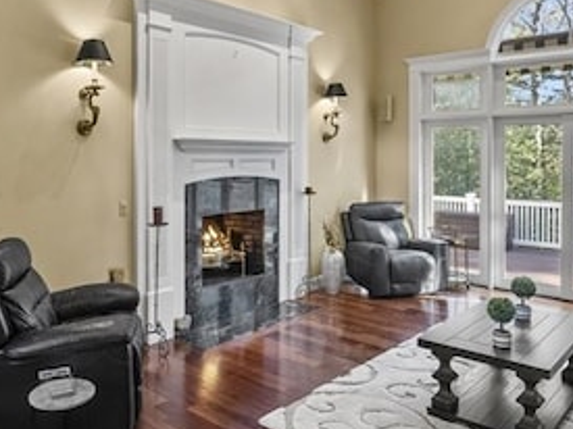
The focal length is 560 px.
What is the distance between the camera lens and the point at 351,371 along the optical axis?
13.6ft

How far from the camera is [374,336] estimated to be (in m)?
4.95

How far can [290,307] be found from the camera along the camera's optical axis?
5.82m

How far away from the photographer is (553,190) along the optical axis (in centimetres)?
635

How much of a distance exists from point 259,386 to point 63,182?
6.52 ft

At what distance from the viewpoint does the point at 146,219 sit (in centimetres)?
450

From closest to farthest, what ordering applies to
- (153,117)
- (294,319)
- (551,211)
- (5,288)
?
(5,288) < (153,117) < (294,319) < (551,211)

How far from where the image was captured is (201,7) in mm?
4695

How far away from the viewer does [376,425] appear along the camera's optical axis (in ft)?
11.0

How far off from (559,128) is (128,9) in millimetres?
4673

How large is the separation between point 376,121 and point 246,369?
4247mm

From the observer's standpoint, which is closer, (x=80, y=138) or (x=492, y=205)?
(x=80, y=138)

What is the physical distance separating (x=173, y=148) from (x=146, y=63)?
741 mm

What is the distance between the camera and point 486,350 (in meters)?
3.27

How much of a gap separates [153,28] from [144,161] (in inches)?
42.9

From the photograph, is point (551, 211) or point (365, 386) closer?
point (365, 386)

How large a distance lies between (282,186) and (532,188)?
285 cm

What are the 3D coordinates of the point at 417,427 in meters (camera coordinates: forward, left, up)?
(3.34, -0.71, -1.17)

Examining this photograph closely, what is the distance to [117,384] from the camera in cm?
298

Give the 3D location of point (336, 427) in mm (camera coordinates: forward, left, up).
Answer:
(3317, -263, -1170)

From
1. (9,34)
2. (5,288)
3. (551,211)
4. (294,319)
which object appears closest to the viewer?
(5,288)

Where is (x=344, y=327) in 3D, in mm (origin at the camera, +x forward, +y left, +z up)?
(5167, -494, -975)
